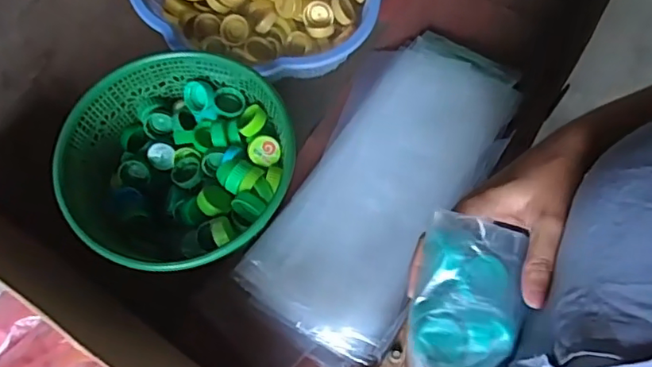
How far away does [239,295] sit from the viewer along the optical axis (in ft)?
1.736

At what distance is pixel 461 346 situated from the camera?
12.26 inches

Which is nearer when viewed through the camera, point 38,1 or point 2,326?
point 2,326

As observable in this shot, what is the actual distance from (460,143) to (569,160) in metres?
0.242

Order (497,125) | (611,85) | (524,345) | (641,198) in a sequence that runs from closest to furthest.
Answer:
(641,198) → (524,345) → (497,125) → (611,85)

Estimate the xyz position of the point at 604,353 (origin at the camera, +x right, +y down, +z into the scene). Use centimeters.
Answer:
(11.7, 7.2, 22.1)

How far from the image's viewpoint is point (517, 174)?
34.3cm

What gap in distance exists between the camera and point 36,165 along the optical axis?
60.0 cm

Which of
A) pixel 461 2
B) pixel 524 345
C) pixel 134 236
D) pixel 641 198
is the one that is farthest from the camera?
pixel 461 2

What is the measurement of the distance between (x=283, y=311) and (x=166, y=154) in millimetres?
189

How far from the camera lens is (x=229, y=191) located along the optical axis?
20.16 inches

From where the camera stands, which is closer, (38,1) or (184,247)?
(184,247)

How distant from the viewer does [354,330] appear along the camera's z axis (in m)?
0.498

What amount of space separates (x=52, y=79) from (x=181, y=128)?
0.650ft

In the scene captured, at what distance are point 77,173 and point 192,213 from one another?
10.8cm

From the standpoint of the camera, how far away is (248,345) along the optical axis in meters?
0.514

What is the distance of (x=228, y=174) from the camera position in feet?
1.665

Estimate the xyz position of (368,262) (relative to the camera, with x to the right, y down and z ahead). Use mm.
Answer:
(42, 78, 533)

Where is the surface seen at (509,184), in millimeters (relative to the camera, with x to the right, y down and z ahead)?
(115, 1, 339)

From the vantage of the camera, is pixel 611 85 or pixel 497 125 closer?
pixel 497 125

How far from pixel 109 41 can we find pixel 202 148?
0.671 ft

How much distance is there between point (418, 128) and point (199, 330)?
299mm

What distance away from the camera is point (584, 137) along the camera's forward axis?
1.117ft
